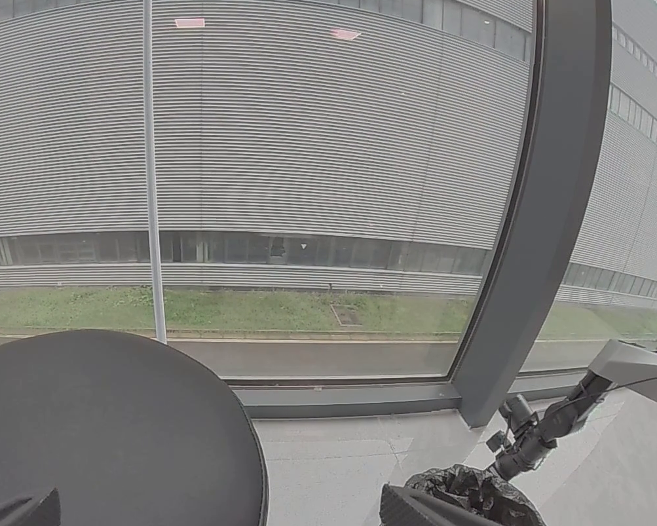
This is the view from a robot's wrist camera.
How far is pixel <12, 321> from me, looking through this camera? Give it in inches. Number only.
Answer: 22.3
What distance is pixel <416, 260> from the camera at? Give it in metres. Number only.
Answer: 0.826
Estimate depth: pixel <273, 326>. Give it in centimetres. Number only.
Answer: 78.7
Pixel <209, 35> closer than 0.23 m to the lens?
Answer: nope
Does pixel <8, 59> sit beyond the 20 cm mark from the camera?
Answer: yep
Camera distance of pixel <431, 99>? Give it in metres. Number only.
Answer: 0.691
